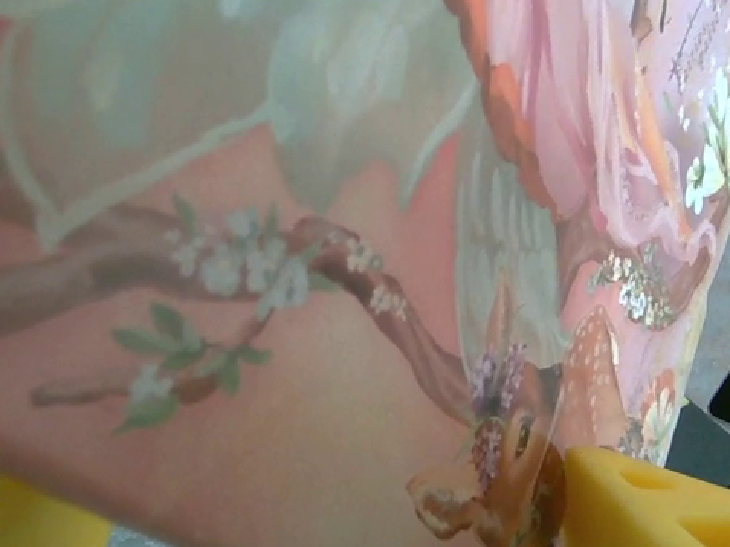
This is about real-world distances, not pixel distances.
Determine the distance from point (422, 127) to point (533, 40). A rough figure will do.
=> 1 inch.
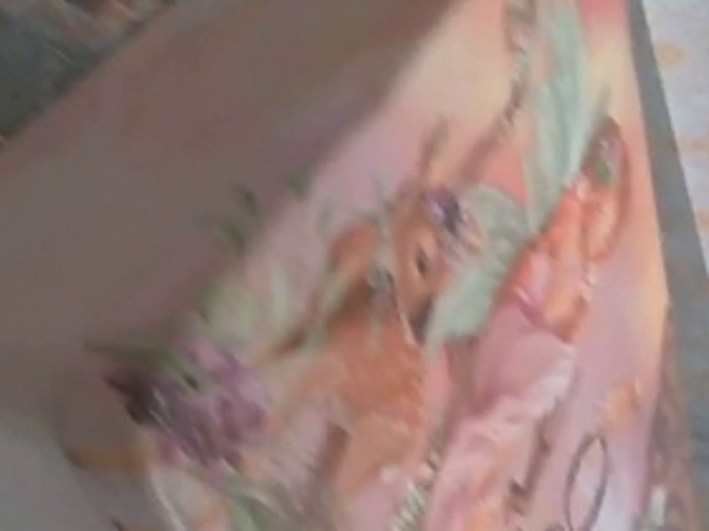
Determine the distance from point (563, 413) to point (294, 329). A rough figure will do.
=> 4 inches.
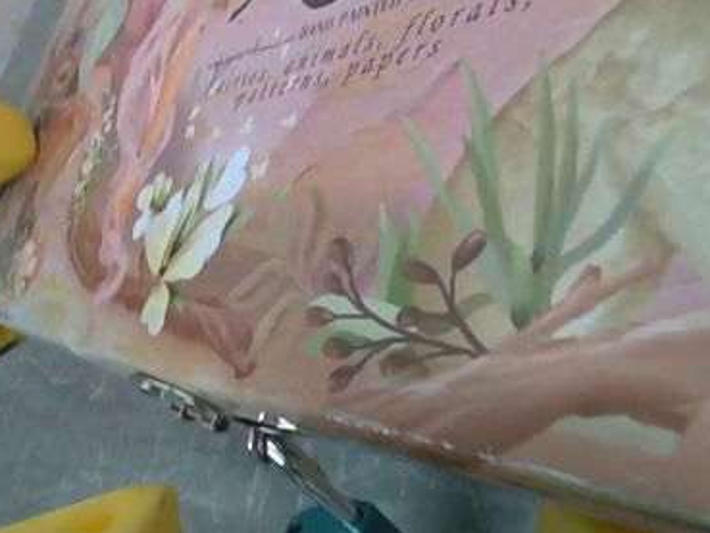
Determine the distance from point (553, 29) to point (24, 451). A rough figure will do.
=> 13 inches.
